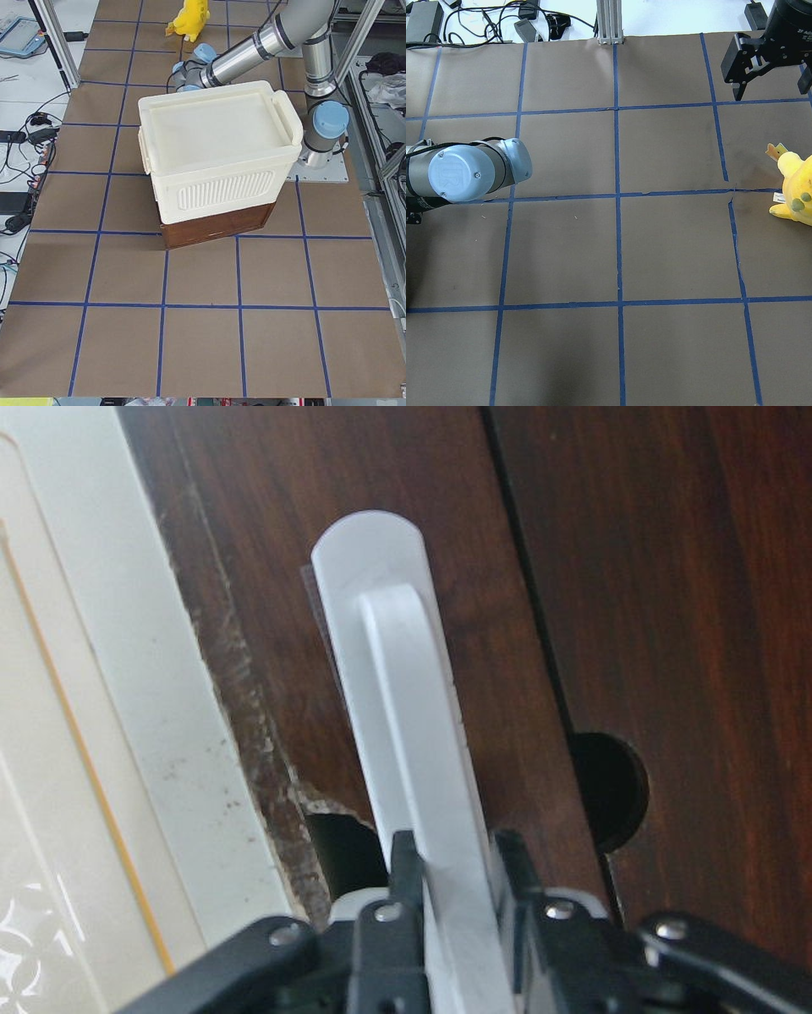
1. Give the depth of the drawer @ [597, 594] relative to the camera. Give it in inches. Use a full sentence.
The range from the camera to the drawer @ [597, 594] is 6.8 inches.
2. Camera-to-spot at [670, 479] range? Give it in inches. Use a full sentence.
From the lens, the spot at [670, 479] is about 6.7 inches away.
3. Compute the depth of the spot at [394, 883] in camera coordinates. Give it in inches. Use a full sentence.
Relative to the camera, the spot at [394, 883] sits at a depth of 4.8 inches.
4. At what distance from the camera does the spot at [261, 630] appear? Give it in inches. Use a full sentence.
The distance between the lens and the spot at [261, 630] is 6.4 inches.
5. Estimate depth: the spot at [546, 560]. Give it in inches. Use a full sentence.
The distance between the lens and the spot at [546, 560] is 6.7 inches.
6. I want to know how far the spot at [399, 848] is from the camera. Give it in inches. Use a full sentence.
In camera coordinates, the spot at [399, 848] has a depth of 5.5 inches.
